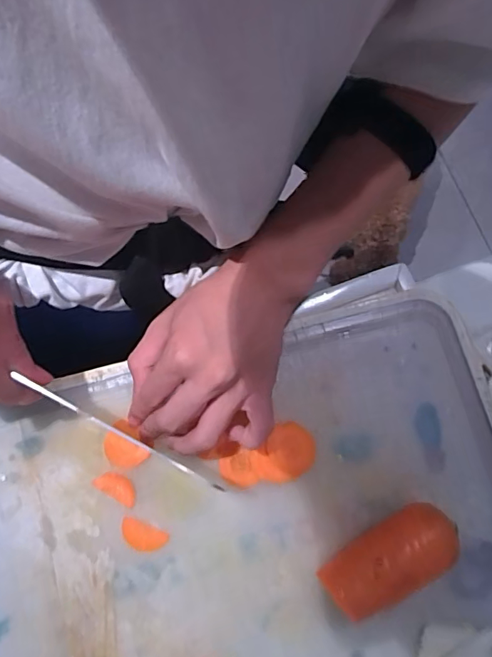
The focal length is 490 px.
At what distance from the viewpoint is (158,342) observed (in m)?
0.326

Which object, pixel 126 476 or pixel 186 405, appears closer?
pixel 186 405

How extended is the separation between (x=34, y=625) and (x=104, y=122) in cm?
30.7

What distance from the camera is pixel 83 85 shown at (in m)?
0.207

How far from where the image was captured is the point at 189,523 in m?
0.336

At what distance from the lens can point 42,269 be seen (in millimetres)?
326

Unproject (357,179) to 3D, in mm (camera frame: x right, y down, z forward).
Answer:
(70, -94, 310)

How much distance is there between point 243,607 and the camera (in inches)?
12.82

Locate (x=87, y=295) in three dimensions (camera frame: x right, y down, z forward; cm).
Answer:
(-10.8, -2.2, 33.5)

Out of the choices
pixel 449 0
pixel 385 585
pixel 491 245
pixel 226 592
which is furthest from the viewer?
pixel 491 245

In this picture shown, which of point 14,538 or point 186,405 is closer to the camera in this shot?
point 186,405

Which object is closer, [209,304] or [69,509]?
[209,304]

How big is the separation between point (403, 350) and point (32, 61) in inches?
11.67

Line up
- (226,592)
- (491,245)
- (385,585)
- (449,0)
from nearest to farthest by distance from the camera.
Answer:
(449,0) → (385,585) → (226,592) → (491,245)

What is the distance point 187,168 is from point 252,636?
29.3cm

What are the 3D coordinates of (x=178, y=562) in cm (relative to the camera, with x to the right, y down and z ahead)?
(-4.5, 15.7, 32.9)

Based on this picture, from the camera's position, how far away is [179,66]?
7.64 inches

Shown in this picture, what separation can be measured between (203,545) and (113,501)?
0.068m

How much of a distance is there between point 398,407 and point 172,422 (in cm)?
16.7

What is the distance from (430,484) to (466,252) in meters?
1.285

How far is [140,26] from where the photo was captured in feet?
0.590

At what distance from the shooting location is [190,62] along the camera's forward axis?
19.4 cm

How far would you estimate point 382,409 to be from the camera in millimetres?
357
